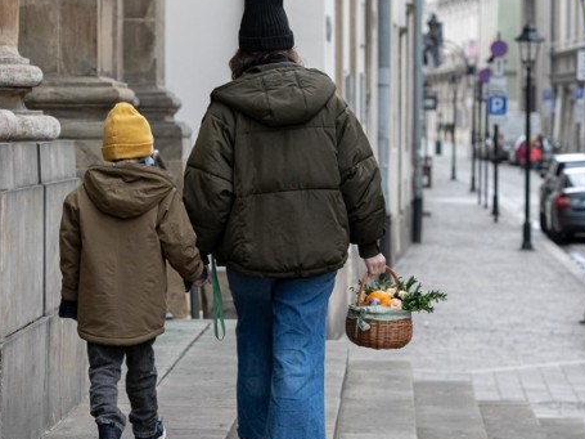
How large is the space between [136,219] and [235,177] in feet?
1.92

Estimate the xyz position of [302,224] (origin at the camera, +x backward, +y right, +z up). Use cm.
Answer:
(-685, 4, -2)

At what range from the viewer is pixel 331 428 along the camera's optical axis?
9.13 metres

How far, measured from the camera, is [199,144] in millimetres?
6893

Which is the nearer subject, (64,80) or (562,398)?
(64,80)

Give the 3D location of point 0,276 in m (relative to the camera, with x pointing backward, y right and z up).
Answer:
(-6.94, -1.01, -0.20)

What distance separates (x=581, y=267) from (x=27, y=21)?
729 inches

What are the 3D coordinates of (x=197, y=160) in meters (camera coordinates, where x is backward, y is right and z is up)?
(-6.88, -0.33, 0.20)

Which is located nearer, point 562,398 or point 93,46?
point 93,46

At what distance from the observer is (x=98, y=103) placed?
12007 mm

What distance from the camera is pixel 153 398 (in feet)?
24.8

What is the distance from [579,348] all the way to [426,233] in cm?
1906

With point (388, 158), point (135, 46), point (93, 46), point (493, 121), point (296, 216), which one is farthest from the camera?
point (493, 121)

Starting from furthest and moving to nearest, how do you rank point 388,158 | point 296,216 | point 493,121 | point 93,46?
point 493,121
point 388,158
point 93,46
point 296,216

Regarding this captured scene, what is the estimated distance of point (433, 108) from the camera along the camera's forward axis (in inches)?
2459

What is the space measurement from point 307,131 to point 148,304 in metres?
0.96

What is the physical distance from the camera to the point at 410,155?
3736 centimetres

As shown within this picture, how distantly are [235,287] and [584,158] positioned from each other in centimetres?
3253

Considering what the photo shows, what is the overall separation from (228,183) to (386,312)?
86cm

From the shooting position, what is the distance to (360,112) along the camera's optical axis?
20556 millimetres

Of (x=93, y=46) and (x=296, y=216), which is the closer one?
(x=296, y=216)

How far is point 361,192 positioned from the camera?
6.94 meters

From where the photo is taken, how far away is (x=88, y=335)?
7.29 meters
